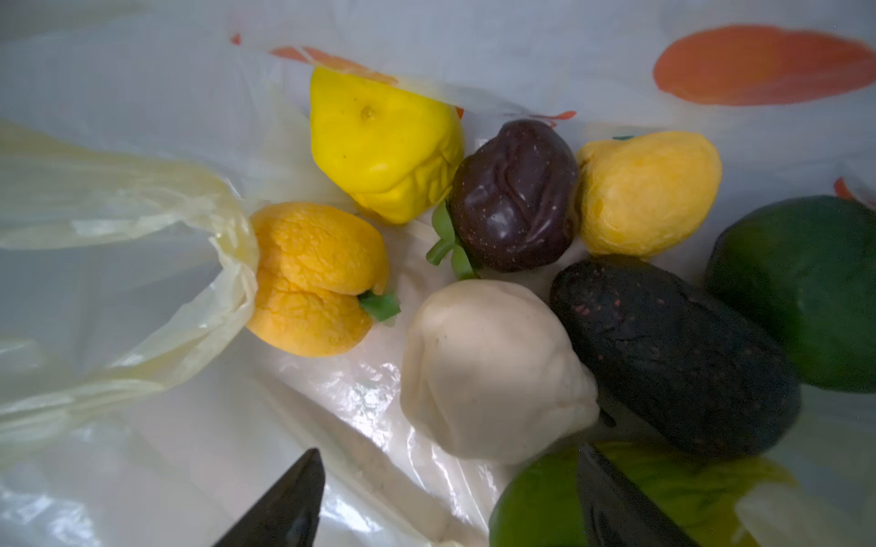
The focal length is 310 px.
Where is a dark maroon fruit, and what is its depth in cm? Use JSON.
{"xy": [513, 199], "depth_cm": 12.0}
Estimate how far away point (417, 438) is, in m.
0.157
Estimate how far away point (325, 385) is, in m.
0.165
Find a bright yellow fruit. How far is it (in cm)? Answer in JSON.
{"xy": [379, 142], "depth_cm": 11.7}
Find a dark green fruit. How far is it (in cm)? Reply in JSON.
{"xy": [805, 294], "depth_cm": 10.4}
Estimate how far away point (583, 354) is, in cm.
12.7
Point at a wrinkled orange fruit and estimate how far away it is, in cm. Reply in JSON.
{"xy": [312, 279], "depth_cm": 12.4}
